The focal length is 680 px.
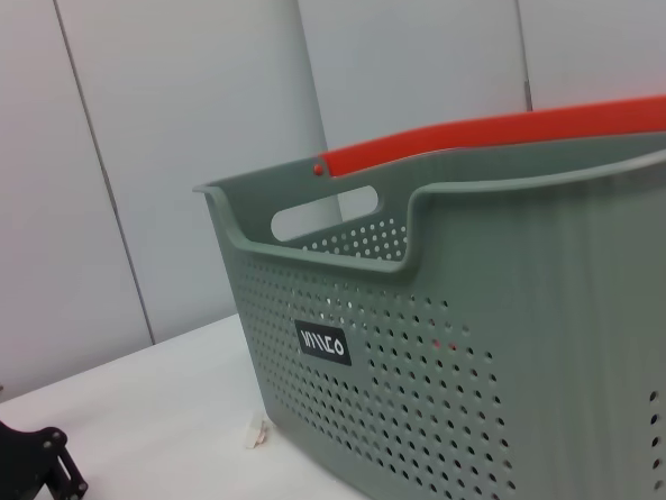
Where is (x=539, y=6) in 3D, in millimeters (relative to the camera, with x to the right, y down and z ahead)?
(152, -180, 504)

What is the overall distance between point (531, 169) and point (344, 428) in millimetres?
264

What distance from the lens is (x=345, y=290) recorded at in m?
0.35

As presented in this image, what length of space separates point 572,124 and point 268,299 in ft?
0.84

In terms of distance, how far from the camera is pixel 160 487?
482 mm

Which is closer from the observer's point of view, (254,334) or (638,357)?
(638,357)

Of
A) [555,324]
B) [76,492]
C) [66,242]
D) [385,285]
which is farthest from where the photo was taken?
[66,242]

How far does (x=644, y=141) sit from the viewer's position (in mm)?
446

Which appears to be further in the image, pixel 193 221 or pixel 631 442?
pixel 193 221

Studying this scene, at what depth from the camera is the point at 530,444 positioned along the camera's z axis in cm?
27.4

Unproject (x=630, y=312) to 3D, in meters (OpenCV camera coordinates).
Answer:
(0.108, 0.023, 0.248)

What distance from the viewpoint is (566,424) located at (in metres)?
0.26

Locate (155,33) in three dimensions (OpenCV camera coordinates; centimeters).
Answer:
(-20.7, -25.3, 80.3)

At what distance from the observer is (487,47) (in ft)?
1.84

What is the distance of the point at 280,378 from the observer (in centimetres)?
46.7

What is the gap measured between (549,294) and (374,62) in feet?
1.70

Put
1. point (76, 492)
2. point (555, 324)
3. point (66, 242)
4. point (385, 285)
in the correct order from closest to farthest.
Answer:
point (555, 324) < point (385, 285) < point (76, 492) < point (66, 242)

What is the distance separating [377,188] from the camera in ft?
1.99

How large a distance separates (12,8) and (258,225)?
41.1cm

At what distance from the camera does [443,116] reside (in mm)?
638

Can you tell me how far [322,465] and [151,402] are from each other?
0.24 metres

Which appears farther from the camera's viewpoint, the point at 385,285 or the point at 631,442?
the point at 385,285

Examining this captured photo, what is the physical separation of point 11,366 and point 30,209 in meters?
0.18
